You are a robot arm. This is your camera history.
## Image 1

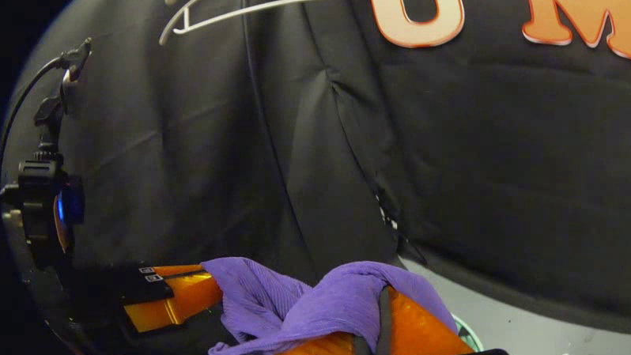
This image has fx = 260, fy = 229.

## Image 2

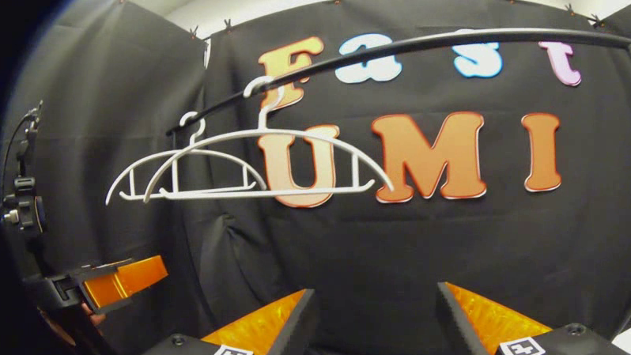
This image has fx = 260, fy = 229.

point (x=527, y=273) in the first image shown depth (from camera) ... 592 mm
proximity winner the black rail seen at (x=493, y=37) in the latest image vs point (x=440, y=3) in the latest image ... the black rail seen at (x=493, y=37) in the latest image
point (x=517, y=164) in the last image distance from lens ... 613 mm
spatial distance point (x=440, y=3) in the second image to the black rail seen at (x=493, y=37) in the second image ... 891 mm
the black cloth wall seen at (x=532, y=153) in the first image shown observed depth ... 449 mm
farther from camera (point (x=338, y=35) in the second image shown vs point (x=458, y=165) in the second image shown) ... point (x=338, y=35) in the second image shown
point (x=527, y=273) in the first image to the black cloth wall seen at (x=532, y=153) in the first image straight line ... 526 mm
